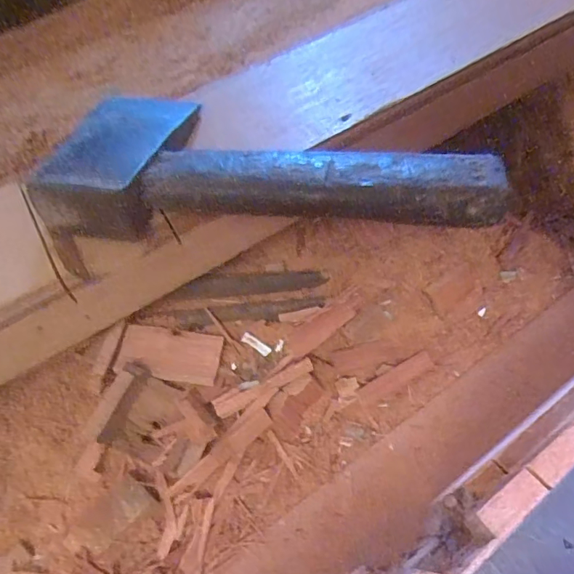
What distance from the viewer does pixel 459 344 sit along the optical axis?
0.334 m

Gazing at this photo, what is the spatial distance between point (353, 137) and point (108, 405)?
0.214m

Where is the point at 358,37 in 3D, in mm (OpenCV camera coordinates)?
(51, -178, 337)

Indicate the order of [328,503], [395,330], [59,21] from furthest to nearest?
1. [59,21]
2. [395,330]
3. [328,503]

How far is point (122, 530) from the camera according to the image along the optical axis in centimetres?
25.7

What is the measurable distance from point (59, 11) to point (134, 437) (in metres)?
0.438

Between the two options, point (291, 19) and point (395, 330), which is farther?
point (291, 19)

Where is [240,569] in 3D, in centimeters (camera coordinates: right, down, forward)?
(-2.7, 16.3, 27.3)

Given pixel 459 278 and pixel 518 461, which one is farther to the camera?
pixel 459 278

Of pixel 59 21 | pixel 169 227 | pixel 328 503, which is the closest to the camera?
pixel 169 227

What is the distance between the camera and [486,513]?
0.177 meters

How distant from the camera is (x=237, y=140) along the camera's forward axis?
29.6cm

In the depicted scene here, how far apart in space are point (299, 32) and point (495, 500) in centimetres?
38.5

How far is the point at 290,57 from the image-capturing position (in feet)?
1.103

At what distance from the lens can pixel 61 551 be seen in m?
0.258

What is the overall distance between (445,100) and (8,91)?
0.351m

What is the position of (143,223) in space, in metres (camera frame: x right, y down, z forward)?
(-0.076, -0.033, 0.249)

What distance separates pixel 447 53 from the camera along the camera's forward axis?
314mm

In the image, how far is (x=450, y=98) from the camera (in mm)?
310

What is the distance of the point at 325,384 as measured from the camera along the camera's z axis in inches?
12.06

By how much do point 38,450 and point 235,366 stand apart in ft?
0.407

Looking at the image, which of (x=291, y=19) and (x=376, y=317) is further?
(x=291, y=19)
